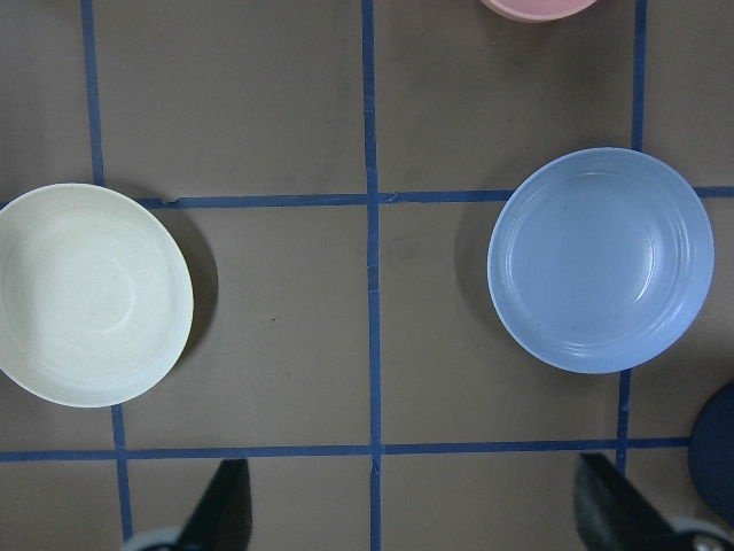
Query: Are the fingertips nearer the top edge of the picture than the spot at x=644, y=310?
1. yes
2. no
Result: 2
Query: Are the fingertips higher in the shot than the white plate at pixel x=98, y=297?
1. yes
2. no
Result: 2
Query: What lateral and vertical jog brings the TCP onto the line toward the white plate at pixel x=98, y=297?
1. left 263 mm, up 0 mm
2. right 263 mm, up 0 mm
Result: 1
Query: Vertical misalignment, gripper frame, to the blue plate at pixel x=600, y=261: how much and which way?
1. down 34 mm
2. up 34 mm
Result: 2
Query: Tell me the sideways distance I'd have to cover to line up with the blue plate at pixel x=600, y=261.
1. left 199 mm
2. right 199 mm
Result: 2
